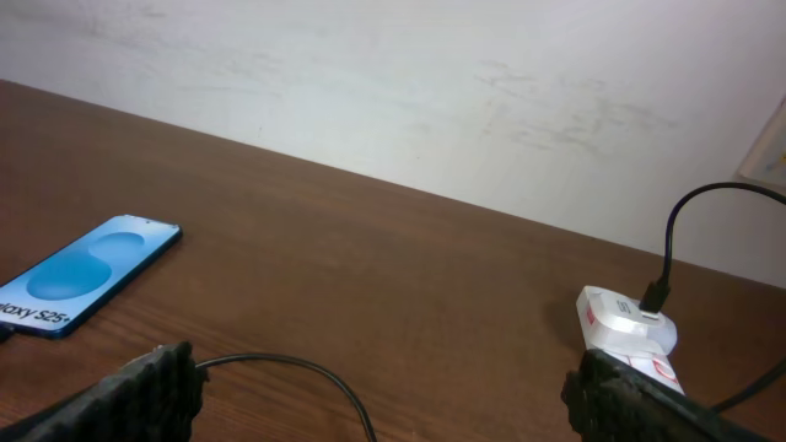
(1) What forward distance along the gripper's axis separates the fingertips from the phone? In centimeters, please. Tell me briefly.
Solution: That'd be 18.3cm.
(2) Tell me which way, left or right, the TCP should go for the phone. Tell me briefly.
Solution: Left, as far as I can tell.
